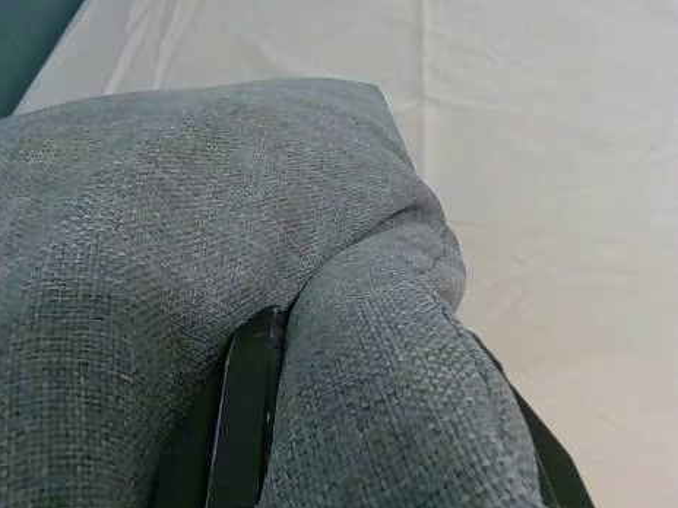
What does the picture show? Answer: A close-up of a soft grey woven fabric item, like a cushion, pressed around black gripper fingers above a pale cloth.
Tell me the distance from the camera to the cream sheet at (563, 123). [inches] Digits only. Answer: 16.5
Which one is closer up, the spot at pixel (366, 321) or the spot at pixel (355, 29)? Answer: spot at pixel (366, 321)
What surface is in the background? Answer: It is a pale, cream-coloured surface that looks like a lightly creased cloth.
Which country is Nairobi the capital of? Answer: Kenya
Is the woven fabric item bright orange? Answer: No, the woven fabric item is grey.
